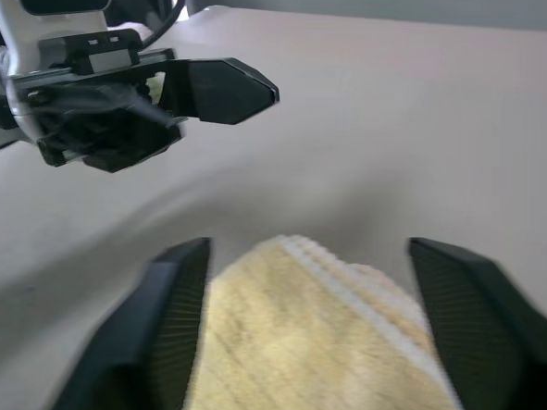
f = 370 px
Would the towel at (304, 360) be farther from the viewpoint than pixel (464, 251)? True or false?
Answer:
True
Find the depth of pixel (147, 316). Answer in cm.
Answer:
6.3 centimetres
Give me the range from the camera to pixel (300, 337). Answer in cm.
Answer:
21.7 centimetres
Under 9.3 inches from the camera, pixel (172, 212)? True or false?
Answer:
False
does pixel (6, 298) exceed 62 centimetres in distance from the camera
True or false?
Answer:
False
